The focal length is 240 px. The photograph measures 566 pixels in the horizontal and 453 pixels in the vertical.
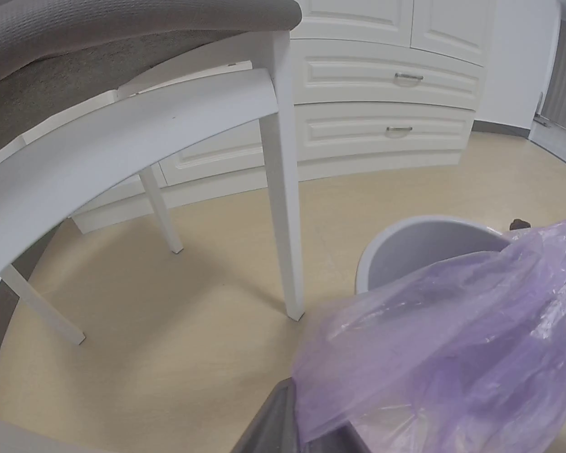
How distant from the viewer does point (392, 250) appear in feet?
0.77

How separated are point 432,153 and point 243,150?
29.44 inches

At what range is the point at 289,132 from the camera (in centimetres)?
21.7

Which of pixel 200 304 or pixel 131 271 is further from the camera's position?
pixel 131 271

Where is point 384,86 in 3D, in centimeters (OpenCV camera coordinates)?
(30.8, -45.1, 65.5)

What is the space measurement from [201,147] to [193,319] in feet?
1.61

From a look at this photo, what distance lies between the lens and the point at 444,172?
85.3 cm

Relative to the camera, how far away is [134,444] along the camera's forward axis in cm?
23.9

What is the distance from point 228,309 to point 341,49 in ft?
2.38

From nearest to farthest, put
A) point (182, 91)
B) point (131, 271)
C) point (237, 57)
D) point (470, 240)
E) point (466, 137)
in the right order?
point (182, 91) < point (237, 57) < point (470, 240) < point (131, 271) < point (466, 137)

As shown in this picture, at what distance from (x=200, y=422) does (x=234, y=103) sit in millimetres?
409

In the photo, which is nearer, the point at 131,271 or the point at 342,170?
the point at 131,271

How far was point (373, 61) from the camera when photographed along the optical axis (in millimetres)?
604

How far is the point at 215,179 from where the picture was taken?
758 mm

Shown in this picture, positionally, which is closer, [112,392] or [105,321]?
[112,392]

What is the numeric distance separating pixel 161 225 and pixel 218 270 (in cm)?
18.1

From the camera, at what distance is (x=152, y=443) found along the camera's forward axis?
24.3 cm

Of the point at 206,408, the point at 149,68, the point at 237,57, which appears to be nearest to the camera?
the point at 237,57

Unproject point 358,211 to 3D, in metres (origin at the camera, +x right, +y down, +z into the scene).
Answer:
(0.217, -0.045, 0.663)

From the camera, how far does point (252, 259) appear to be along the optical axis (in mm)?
547

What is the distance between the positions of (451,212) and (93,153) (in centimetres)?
82.0

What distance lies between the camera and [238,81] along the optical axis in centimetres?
15.8

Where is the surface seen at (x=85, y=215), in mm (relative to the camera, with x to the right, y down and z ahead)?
(-686, -60, 685)
